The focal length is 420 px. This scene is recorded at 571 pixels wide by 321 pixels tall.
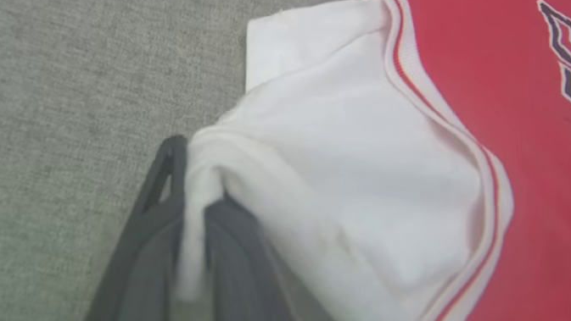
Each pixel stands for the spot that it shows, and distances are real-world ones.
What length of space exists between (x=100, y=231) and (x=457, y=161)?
12.9cm

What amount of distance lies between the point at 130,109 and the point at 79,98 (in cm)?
1.7

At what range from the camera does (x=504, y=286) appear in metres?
0.164

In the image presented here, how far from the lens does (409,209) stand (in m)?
0.156

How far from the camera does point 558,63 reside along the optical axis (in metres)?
0.228

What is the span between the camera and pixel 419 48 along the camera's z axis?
0.191 m

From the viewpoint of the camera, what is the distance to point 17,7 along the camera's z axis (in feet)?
0.408

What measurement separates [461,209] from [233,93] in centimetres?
9.2

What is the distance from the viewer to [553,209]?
0.616ft

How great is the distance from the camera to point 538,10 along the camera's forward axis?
0.243m

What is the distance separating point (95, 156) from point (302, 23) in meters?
0.098

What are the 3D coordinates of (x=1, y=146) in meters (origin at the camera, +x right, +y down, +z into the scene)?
(-0.084, -0.004, 0.111)

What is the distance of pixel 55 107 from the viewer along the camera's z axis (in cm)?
12.0

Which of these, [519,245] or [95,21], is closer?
[95,21]

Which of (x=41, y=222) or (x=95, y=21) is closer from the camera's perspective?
(x=41, y=222)

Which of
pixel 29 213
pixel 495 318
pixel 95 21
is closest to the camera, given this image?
pixel 29 213

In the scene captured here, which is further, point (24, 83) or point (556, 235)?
point (556, 235)

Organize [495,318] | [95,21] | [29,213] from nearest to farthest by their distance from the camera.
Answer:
[29,213]
[95,21]
[495,318]

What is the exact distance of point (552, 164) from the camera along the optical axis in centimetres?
19.8

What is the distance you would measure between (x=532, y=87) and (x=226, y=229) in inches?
7.46

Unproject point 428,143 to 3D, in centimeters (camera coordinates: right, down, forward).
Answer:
(5.2, -0.7, 16.7)

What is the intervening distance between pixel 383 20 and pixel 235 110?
0.086m

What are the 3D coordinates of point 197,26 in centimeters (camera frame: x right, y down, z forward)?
(-3.3, -5.0, 14.9)
